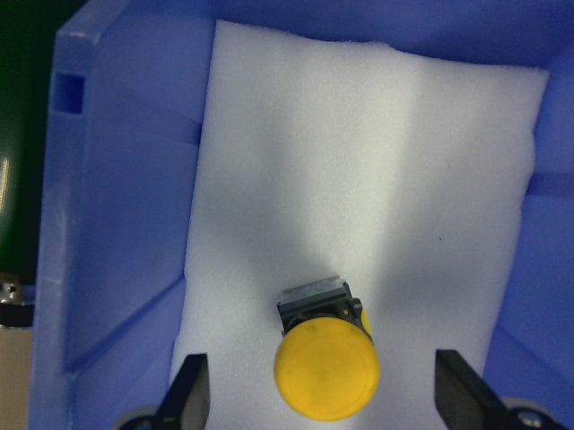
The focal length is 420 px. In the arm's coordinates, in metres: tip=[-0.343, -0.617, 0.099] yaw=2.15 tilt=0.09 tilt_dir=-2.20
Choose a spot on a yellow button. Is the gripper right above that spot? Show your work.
Yellow button: at (326, 358)
Where the gripper would land: (319, 365)
Offset right in the image ~ 0.003 m
Offset up in the image ~ 0.004 m
Image right, in the arm's axes = (cos(yaw), sin(yaw)) = (cos(2.15), sin(2.15)) = (-0.547, 0.837)
Image up, in the arm's axes = (-sin(yaw), cos(yaw)) = (-0.837, -0.547)
Move = offset right * image right + offset up * image up = 0.003 * (-0.547, 0.837) + 0.004 * (-0.837, -0.547) = (-0.005, 0.000) m
Goal = tip + move = (-0.343, -0.617) + (-0.005, 0.000) = (-0.348, -0.617) m
Distance to move = sqrt((-0.005)**2 + 0.000**2) = 0.005 m
Lined up (within 0.02 m)? 0.005 < 0.02, so yes
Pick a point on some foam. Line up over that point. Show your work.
Foam: at (369, 163)
Where the gripper would land: (319, 365)
Offset right in the image ~ 0.028 m
Offset up in the image ~ 0.082 m
Image right, in the arm's axes = (cos(yaw), sin(yaw)) = (cos(2.15), sin(2.15)) = (-0.547, 0.837)
Image up, in the arm's axes = (-sin(yaw), cos(yaw)) = (-0.837, -0.547)
Move = offset right * image right + offset up * image up = 0.028 * (-0.547, 0.837) + 0.082 * (-0.837, -0.547) = (-0.084, -0.021) m
Goal = tip + move = (-0.343, -0.617) + (-0.084, -0.021) = (-0.427, -0.638) m
Distance to move = sqrt((-0.084)**2 + (-0.021)**2) = 0.087 m
Lined up already (within 0.02 m)? 0.087 >= 0.02, so no
